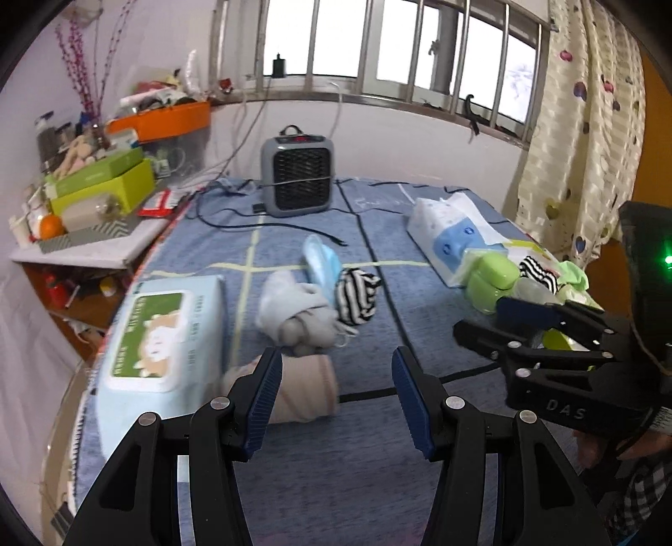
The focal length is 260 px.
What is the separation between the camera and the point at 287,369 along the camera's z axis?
15.8cm

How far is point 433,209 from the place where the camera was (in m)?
0.329

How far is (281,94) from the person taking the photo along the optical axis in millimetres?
556

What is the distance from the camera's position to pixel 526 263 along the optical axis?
0.281 m

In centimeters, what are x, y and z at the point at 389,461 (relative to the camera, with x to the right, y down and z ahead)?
(3.8, 12.3, 14.9)

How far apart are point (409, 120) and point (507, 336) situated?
0.683 metres

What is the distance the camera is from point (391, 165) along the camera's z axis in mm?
680

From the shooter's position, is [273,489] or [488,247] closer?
[273,489]

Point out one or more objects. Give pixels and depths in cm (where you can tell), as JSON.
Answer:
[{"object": "blue bedspread", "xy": [378, 462], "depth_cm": 14.8}, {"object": "tissue pack", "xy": [450, 234], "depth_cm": 29.4}, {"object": "grey heater", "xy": [298, 171], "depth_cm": 36.3}, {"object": "blue face mask", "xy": [321, 260], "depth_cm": 25.8}, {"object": "cluttered side table", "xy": [84, 247]}, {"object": "beige rolled cloth", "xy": [303, 391], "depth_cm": 15.0}]

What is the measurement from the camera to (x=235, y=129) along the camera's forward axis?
23.95 inches

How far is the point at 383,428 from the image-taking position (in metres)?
0.169

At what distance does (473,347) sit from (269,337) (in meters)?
0.168

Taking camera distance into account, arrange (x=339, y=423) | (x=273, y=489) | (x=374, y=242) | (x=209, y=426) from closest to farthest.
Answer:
(x=209, y=426) → (x=273, y=489) → (x=339, y=423) → (x=374, y=242)

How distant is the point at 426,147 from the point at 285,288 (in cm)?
65.9

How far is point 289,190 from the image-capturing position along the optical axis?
0.373m

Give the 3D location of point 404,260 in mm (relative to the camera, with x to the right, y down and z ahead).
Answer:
(91, -34, 331)

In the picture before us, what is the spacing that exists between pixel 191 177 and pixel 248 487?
63.2 centimetres

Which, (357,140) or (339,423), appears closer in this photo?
(339,423)
